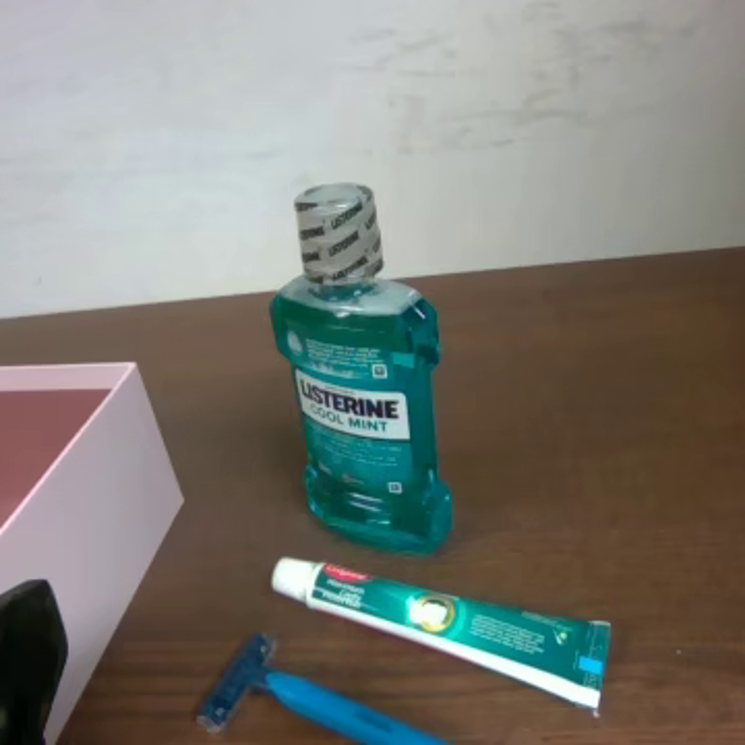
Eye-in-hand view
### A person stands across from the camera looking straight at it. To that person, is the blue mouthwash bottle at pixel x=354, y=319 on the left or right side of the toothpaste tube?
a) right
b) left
a

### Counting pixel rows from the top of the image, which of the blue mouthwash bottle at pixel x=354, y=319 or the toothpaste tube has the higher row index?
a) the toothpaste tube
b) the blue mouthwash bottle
a

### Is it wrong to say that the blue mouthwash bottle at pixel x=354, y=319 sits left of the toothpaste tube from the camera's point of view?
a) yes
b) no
b

